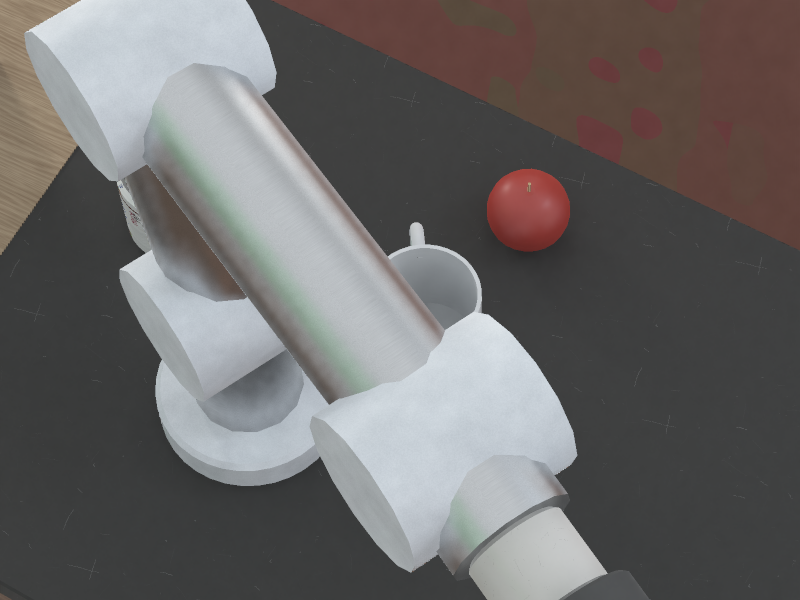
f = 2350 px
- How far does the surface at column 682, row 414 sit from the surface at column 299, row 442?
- 0.29 metres
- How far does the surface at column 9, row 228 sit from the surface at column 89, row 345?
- 0.12 metres
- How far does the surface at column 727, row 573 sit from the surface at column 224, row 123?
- 0.55 metres
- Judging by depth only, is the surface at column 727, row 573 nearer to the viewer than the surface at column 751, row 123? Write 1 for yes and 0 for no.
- 1
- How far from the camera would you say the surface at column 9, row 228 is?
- 1.84 metres
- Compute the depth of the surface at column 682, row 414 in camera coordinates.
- 1.75 metres
